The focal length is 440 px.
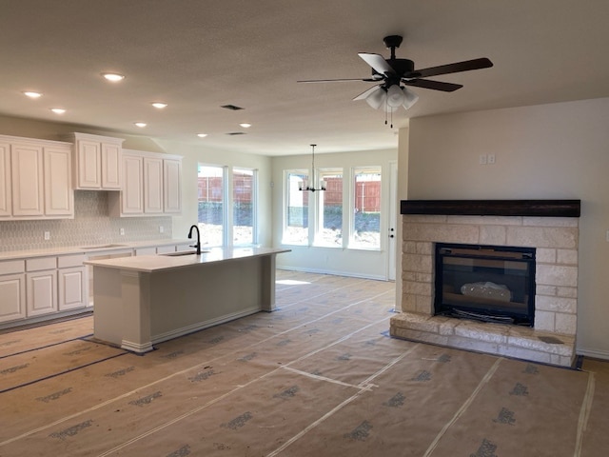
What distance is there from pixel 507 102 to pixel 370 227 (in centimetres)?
459

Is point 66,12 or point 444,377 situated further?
point 444,377

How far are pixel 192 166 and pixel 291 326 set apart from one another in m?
4.03

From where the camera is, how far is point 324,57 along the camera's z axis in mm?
3156

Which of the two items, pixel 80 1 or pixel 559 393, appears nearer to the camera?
pixel 80 1

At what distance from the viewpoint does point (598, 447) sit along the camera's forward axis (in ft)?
9.05

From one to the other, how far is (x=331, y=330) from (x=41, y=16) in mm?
4044

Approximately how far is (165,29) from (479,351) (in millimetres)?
3992

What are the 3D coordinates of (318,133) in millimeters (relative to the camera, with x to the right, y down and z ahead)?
(205, -1406, 6590)

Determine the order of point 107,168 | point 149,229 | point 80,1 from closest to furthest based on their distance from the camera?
point 80,1 → point 107,168 → point 149,229

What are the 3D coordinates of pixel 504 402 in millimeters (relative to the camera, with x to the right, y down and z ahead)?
(1523, 1321, 3375)

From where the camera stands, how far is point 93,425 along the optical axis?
296 cm

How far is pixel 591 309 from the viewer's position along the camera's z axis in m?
4.41

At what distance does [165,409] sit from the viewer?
3184 millimetres

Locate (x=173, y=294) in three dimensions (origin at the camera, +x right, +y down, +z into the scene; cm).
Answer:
(-145, 73, 491)

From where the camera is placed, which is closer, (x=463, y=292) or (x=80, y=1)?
(x=80, y=1)

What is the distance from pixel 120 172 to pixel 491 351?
533cm

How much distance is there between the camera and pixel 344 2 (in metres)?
2.29

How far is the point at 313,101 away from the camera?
14.8 ft

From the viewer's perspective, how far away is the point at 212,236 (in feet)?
28.4

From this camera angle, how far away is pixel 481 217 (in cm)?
478

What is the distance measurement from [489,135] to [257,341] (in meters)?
3.37

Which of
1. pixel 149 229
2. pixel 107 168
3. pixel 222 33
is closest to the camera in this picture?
pixel 222 33
